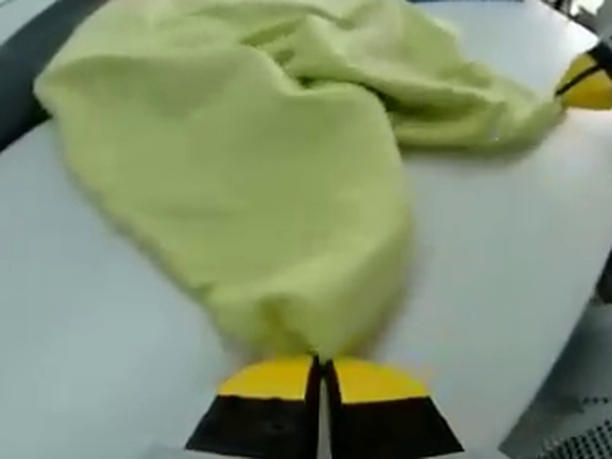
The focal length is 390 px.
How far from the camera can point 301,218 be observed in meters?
0.159

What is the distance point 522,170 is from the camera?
0.209 meters

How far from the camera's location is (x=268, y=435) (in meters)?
0.075

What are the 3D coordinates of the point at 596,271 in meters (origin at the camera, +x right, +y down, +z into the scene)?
(0.161, 0.028, 0.174)

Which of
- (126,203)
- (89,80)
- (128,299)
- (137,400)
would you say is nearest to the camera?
(137,400)

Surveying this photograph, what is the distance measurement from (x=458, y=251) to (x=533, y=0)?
0.524 meters

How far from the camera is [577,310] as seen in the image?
0.161 meters

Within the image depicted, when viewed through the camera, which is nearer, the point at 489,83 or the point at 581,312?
the point at 581,312

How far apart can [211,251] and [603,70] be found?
0.298 metres

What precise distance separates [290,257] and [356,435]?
3.29 inches

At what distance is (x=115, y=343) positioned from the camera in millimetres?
133

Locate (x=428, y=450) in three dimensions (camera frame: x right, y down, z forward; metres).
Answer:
(0.024, 0.045, 0.067)

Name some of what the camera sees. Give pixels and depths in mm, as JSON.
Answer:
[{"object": "yellow-green garment", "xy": [268, 129], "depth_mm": 182}]

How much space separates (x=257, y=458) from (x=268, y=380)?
0.097ft

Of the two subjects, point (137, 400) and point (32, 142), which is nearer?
point (137, 400)

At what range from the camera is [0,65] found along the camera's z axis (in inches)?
8.51

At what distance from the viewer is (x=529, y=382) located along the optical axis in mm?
140

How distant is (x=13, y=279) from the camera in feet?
0.455
